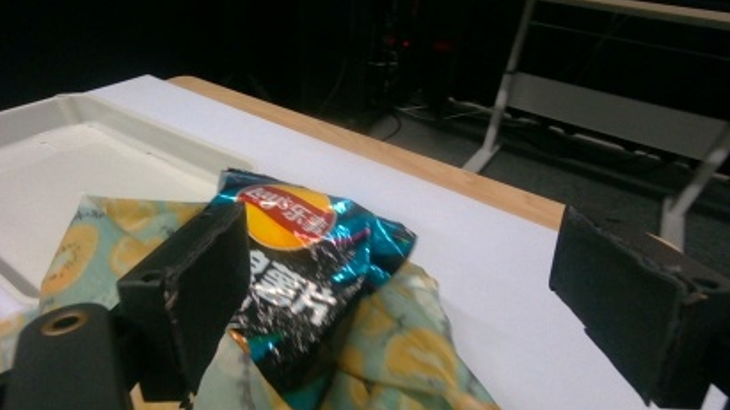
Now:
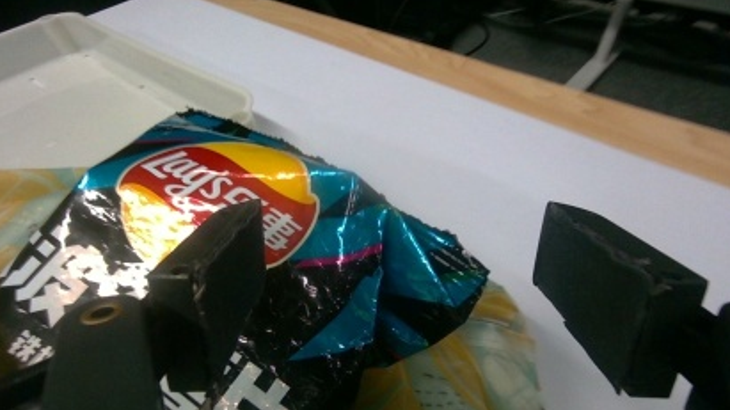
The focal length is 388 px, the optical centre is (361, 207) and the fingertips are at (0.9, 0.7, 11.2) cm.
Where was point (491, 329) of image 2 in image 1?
[416, 278]
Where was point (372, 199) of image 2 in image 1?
[361, 210]
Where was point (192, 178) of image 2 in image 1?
[272, 199]
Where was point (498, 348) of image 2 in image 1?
[420, 285]
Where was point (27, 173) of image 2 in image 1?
[141, 202]
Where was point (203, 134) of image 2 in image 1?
[260, 180]
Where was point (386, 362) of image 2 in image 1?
[368, 294]
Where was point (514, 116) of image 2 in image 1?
[425, 184]
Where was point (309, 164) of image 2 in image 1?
[327, 195]
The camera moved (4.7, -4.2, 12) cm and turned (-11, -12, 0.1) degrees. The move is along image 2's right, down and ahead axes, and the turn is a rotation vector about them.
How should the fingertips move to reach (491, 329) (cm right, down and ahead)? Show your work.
Match in image 1: (416, 278)
Lens distortion: small
Corrected for the turn = (416, 278) rotated by (11, 12, -0.1) degrees = (501, 204)
Disparity in y = 204 − 329 = -125 px
Pixels from centre = 204 − 207 = -3 px
Depth = (focal length × move down − pixels from centre × move ahead) / disparity = (388 × (-4.2) − (-3) × 12) / (-125) = (-1629.6 − (-36)) / (-125) = -1593.6 / (-125) = 12.7 cm
Right of the camera = (x − centre x) × depth / focal length = (491 − 361) × 12.7 / 388 = 4.3 cm
Down from the camera = (y − centre y) × depth / focal length = (329 − 207) × 12.7 / 388 = 4.0 cm
Offset = (right, down, depth) − fingertips = (4.3, 4.0, 12.7) − (0.9, 0.7, 11.2) = (3.4, 3.3, 1.5) cm
If I closed now, would that point be between the fingertips? no
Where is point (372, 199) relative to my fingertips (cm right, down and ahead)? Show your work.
Match in image 1: (361, 210)
Lens distortion: small
Corrected for the turn = (361, 210) rotated by (11, 12, -0.1) degrees = (444, 134)
Disparity in x = 444 − 372 = 72 px
Pixels from centre = 444 − 361 = 83 px
Depth = (focal length × move right − pixels from centre × move ahead) / disparity = (388 × 4.7 − 83 × 12) / 72 = (1823.6 − 996) / 72 = 827.6 / 72 = 11.5 cm
Right of the camera = (x − centre x) × depth / focal length = (372 − 361) × 11.5 / 388 = 0.3 cm
Down from the camera = (y − centre y) × depth / focal length = (199 − 207) × 11.5 / 388 = -0.2 cm
Offset = (right, down, depth) − fingertips = (0.3, -0.2, 11.5) − (0.9, 0.7, 11.2) = (-0.6, -0.9, 0.3) cm
If I closed now, would that point be between the fingertips? yes
